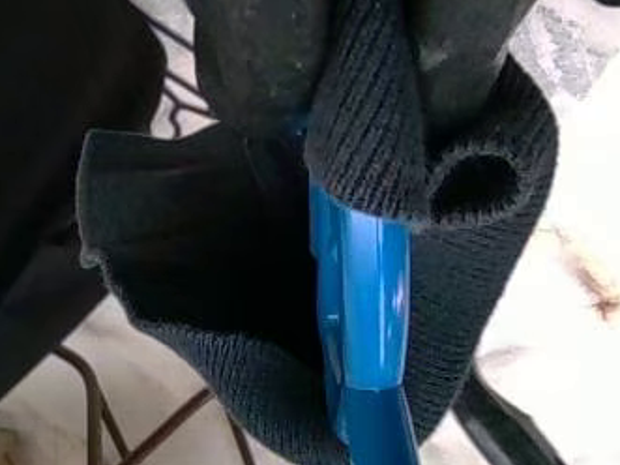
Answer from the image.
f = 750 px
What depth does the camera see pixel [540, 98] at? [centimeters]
Somewhere near 7.4 cm.

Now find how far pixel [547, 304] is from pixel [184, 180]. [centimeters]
Looks like 101.2 cm.

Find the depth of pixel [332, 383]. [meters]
Looks like 0.122 m.

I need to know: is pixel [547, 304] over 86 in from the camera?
no

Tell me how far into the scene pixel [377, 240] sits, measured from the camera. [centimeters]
Its depth is about 8.5 cm.

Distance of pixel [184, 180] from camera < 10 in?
yes

